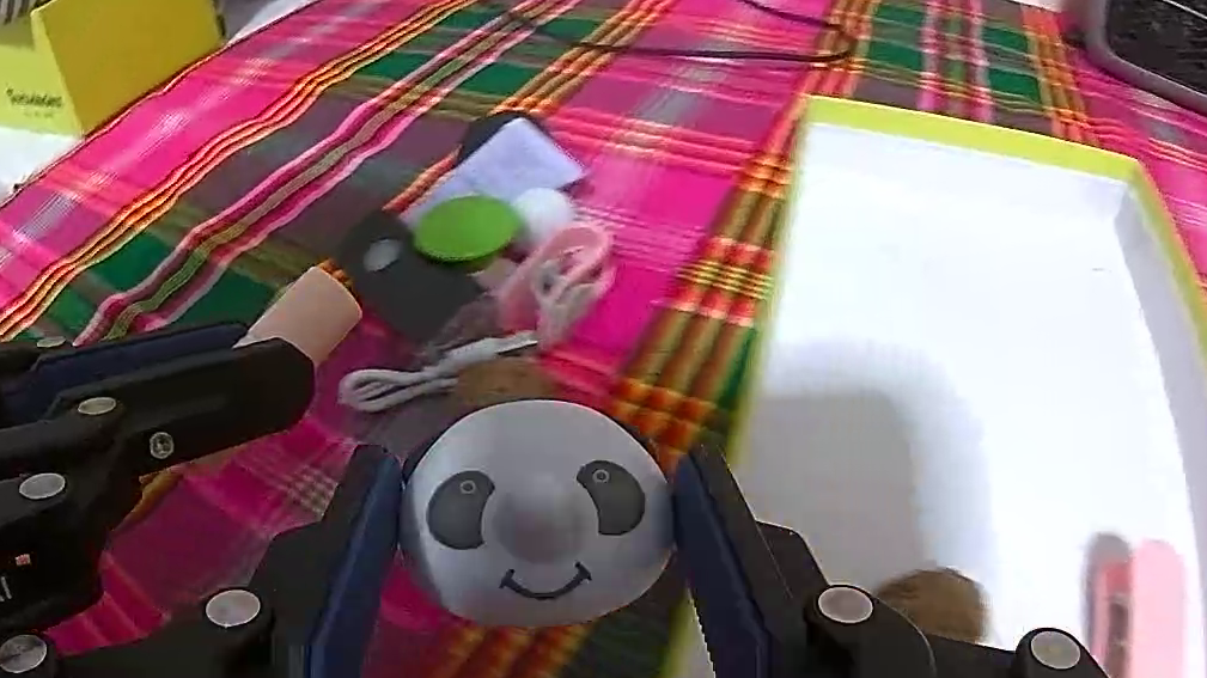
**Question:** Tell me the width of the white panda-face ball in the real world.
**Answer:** 1.7 inches

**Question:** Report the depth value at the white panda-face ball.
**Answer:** 4.2 inches

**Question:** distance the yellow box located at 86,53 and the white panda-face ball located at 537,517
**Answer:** 18.0 inches

